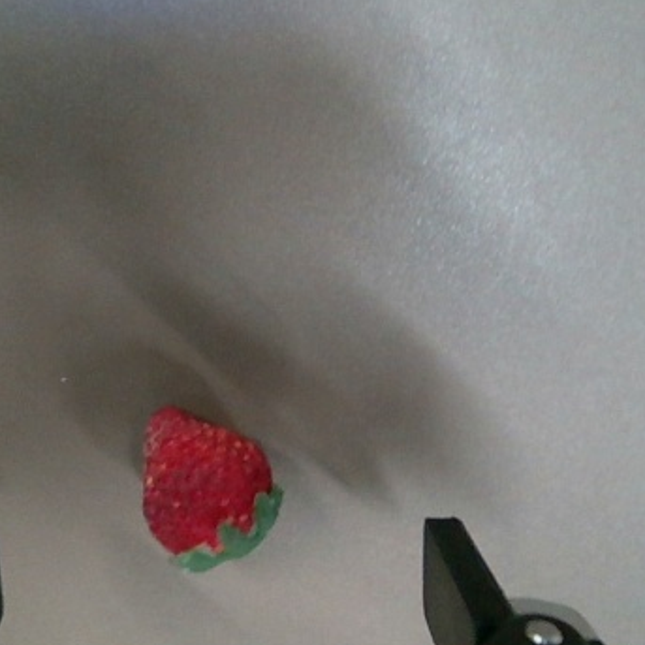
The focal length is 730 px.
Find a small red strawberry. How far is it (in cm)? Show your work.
Pixel: (211, 499)
Endpoints: (145, 472), (269, 526)
Size in pixels = √((269 - 145)² + (526 - 472)²) = 135 px
True size ≈ 2.8 cm
Depth = focal length × true size / size in pixels = 730 × 2.8 / 135 = 15.1 cm
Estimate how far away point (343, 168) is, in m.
0.15
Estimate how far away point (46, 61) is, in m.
0.15
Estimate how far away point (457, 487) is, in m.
0.17
